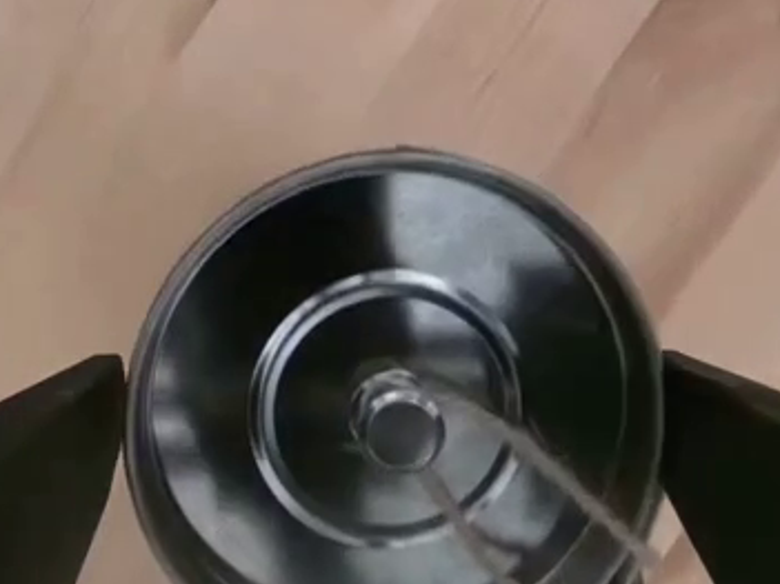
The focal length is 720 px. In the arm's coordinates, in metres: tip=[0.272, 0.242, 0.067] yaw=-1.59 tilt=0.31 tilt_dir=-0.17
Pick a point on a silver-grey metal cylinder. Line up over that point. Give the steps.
Silver-grey metal cylinder: pixel (390, 420)
Going straight down, the gripper lands at: (388, 382)
Error right in the image ≈ -0.001 m
Error up in the image ≈ -0.003 m
Image right, in the arm's axes = (cos(yaw), sin(yaw)) = (cos(-1.59), sin(-1.59)) = (-0.019, -1.000)
Image up, in the arm's axes = (-sin(yaw), cos(yaw)) = (1.000, -0.019)
Move = error right · image right + error up · image up = -0.001 · (-0.019, -1.000) + (-0.003) · (1.000, -0.019) = (-0.003, 0.001) m
Target = tip + move = (0.272, 0.242) + (-0.003, 0.001) = (0.269, 0.243) m
Length of the move = √((-0.003)² + 0.001²) = 0.003 m
Lined up already (within 0.02 m)? 0.003 < 0.02, so yes
